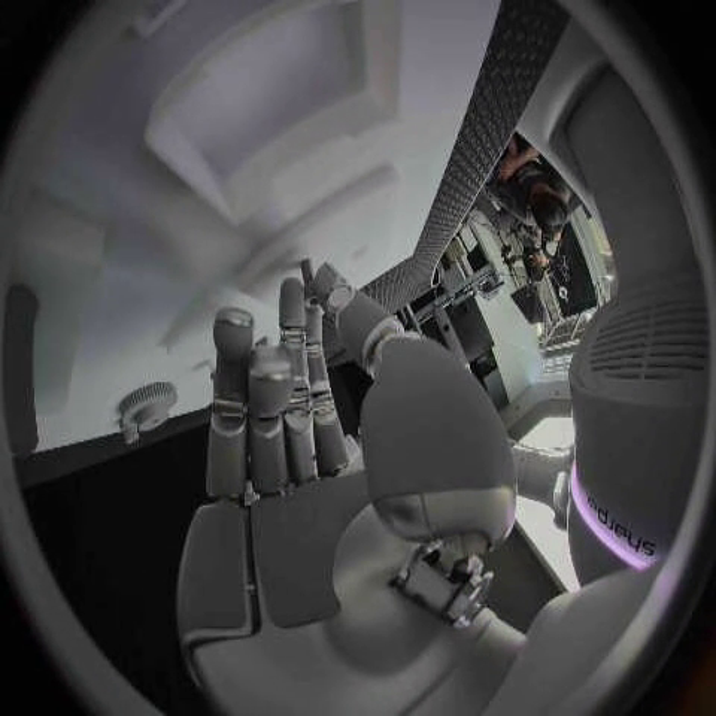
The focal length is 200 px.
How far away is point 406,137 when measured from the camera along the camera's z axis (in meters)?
0.080

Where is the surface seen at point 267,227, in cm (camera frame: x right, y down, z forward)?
(-4.4, -5.3, 8.9)

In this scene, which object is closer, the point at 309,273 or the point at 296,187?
the point at 296,187

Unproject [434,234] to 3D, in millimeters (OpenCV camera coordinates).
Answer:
(111, -133, 240)

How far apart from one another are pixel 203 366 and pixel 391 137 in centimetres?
21.4

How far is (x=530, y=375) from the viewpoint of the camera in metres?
2.704

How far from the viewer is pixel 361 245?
15.7cm

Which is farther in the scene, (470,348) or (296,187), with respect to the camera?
(470,348)

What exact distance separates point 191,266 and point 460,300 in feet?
4.716

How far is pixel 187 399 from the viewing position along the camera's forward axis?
20.4 centimetres

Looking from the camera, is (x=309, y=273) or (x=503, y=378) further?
(x=503, y=378)

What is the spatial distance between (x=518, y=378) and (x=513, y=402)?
1.117ft

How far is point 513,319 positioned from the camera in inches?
103.17

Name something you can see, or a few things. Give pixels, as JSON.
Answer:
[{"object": "gear", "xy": [143, 404]}, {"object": "board", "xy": [106, 196]}]

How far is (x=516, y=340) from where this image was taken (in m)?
2.667

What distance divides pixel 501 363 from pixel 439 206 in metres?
3.546

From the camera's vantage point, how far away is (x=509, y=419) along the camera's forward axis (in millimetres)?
2535

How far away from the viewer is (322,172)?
0.255 feet
